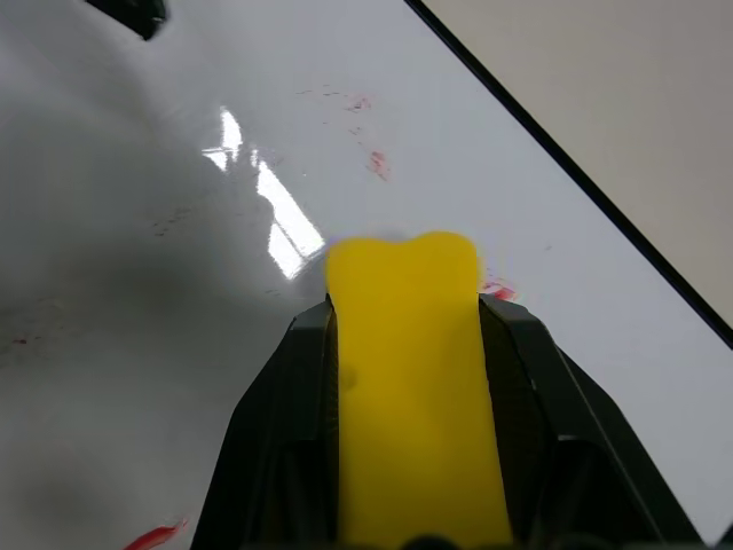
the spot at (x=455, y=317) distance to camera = 9.1 centimeters
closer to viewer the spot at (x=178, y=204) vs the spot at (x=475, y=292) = the spot at (x=475, y=292)
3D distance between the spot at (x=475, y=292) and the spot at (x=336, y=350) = 3.2 centimeters
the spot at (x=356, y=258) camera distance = 9.9 centimeters
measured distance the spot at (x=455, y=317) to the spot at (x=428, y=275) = 1.1 centimeters
